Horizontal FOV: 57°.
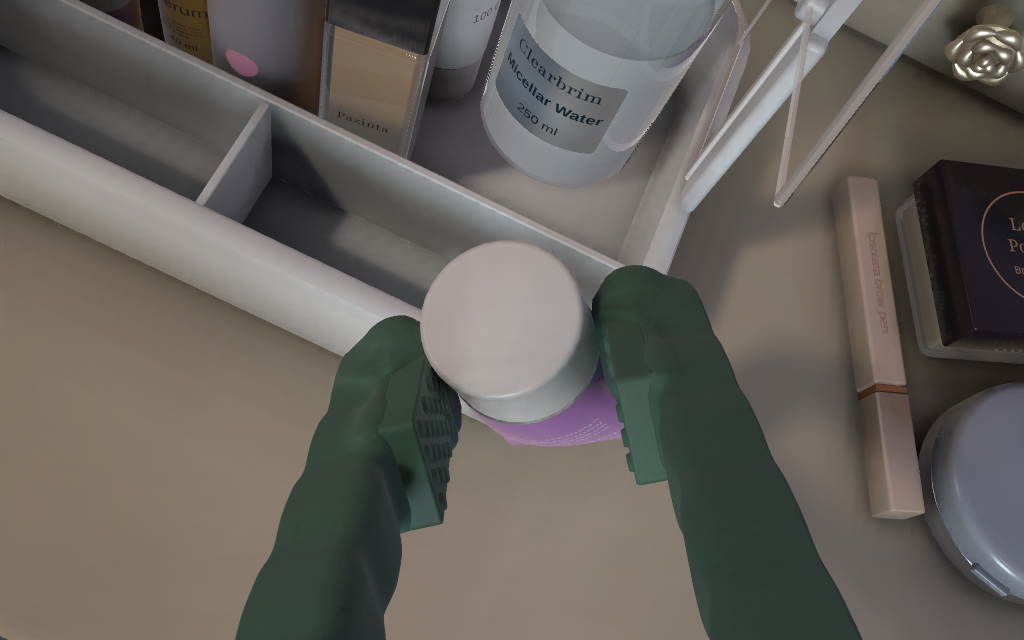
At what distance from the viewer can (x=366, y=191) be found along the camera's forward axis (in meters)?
0.308

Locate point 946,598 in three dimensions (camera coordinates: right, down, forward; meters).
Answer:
(0.149, 0.095, 0.326)

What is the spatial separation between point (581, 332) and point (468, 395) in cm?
2.1

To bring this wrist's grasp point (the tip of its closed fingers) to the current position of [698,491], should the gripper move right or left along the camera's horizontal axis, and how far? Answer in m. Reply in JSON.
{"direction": "right", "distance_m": 0.018}

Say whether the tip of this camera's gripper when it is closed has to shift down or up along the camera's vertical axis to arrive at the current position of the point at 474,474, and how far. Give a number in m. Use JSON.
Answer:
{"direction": "down", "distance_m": 0.042}

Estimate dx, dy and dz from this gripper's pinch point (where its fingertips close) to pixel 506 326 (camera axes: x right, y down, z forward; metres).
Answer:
(-0.003, -0.006, -0.018)

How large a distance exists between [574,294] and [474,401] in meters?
0.024

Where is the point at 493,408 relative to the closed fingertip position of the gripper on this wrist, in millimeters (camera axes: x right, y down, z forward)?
(-6, 7, -15)

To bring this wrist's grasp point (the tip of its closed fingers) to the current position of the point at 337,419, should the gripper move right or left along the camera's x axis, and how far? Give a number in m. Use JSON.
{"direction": "left", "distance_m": 0.029}

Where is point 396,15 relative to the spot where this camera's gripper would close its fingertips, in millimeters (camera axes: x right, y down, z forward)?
(-32, -85, 71)

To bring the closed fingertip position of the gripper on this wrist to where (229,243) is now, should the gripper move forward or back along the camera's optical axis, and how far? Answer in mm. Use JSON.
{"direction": "forward", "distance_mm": 91}

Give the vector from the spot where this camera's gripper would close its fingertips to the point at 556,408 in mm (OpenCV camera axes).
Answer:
(5, 8, -9)

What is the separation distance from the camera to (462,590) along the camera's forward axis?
292 mm

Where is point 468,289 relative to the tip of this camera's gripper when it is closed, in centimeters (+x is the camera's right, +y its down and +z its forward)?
(-1.0, -1.3, -1.5)

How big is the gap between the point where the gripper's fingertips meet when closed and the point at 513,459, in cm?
14.2

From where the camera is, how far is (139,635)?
10.53 inches

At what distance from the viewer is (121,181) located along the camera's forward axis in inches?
10.38

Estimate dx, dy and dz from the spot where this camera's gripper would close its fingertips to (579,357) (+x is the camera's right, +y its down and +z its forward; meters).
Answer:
(0.009, -0.001, -0.018)

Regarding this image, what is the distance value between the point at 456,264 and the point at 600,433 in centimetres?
5.7

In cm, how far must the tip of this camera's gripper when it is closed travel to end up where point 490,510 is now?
14.0
